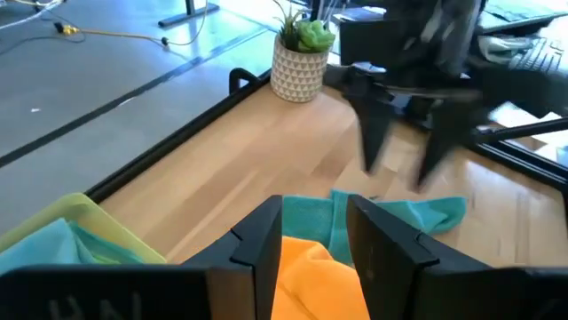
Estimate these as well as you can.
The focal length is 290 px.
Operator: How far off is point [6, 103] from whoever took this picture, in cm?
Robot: 173.7
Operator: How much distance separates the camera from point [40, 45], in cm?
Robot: 217.8
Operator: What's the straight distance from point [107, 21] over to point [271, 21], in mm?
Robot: 1544
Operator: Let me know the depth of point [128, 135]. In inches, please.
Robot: 66.7
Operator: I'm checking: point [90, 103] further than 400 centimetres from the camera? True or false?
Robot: false
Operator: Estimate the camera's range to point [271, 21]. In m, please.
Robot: 3.049
